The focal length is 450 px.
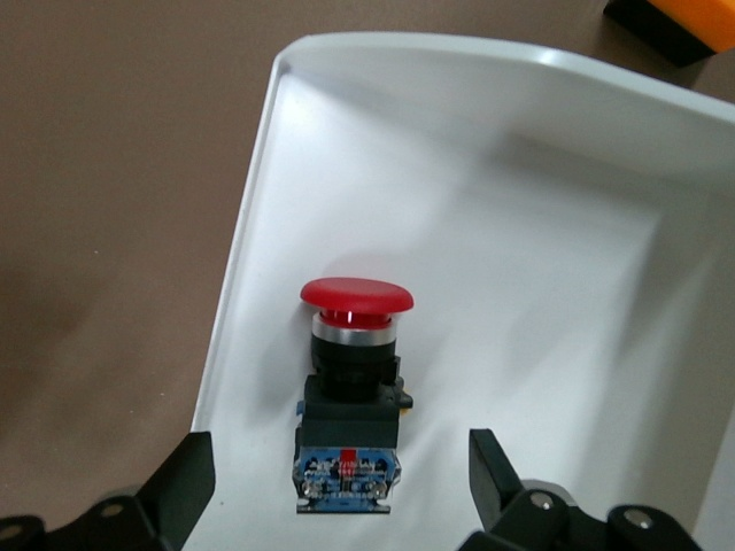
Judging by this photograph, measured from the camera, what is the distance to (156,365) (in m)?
0.308

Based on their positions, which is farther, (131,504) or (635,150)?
(635,150)

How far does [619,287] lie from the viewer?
7.45 inches

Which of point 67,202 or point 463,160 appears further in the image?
point 67,202

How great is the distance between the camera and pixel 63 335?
11.77 inches

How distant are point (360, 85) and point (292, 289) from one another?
0.079 meters

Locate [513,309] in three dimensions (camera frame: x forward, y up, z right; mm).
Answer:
(186, -13, 60)

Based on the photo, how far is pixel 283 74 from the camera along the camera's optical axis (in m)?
0.159

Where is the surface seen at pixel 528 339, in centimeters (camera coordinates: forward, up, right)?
(18.9, -2.6, 6.7)

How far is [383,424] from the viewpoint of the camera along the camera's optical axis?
0.478 feet

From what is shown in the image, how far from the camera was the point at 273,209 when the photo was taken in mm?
165

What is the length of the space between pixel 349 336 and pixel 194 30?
0.831ft

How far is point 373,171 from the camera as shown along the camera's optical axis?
0.169 metres

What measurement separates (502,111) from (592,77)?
0.043 metres

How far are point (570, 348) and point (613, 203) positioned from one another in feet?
0.210

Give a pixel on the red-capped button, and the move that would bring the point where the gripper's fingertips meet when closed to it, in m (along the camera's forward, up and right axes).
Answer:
[353,392], offset (-0.016, 0.022, 0.005)

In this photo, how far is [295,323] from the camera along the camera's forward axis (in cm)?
17.2

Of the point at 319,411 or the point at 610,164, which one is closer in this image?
the point at 319,411
